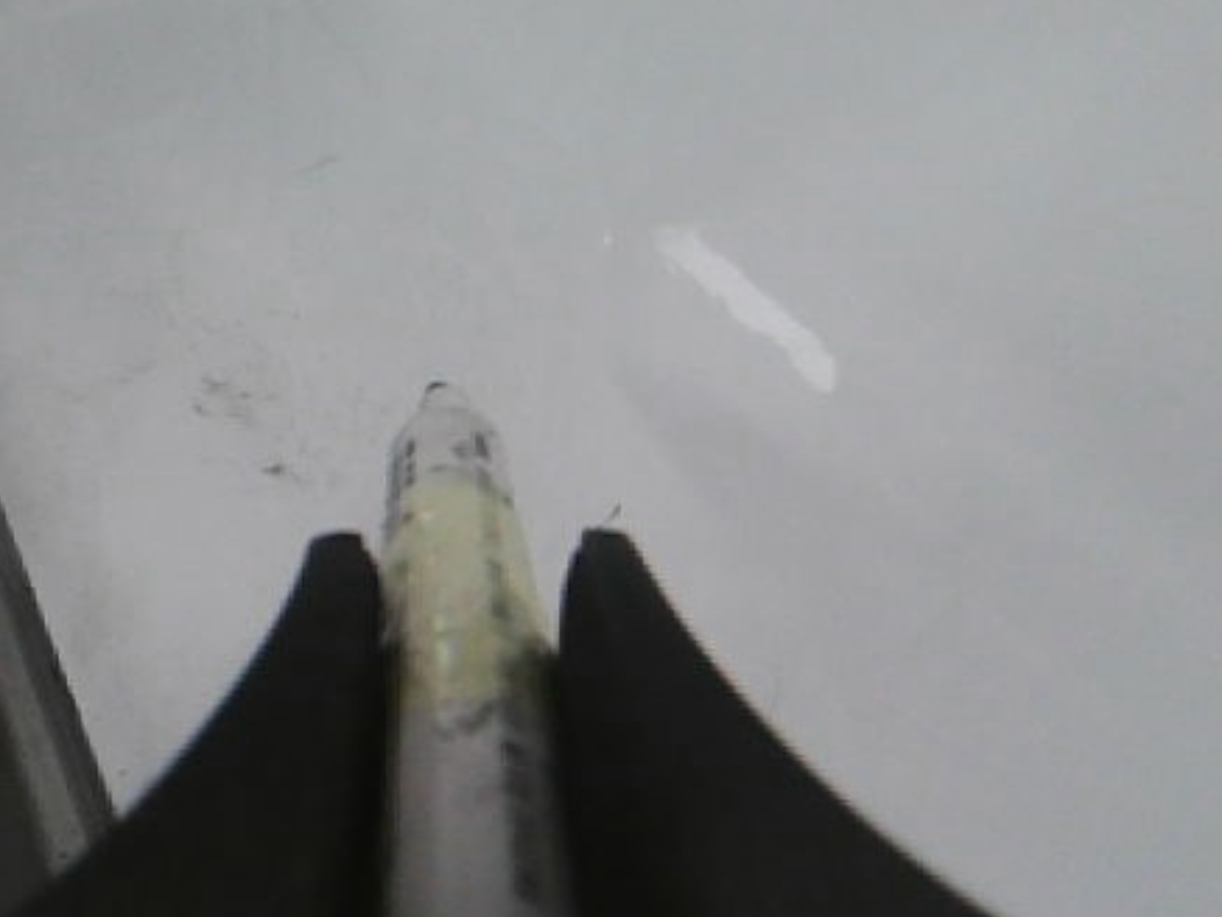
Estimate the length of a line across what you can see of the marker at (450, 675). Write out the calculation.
Real size: about 1.0 cm
Edge pixels: (393, 676), (544, 674)
Size in pixels = sqrt((544 - 393)^2 + (676 - 674)^2) = 151 px
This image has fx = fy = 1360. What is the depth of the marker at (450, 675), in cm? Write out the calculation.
Distance = focal length * real size / size in pixels = 1360 * 1.0 / 151 = 9.0 cm
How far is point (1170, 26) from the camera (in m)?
0.21
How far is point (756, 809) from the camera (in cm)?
7.4
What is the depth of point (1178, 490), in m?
0.19
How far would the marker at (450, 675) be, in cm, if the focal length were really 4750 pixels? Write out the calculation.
Distance = focal length * real size / size in pixels = 4750 * 1.0 / 151 = 31.5 cm
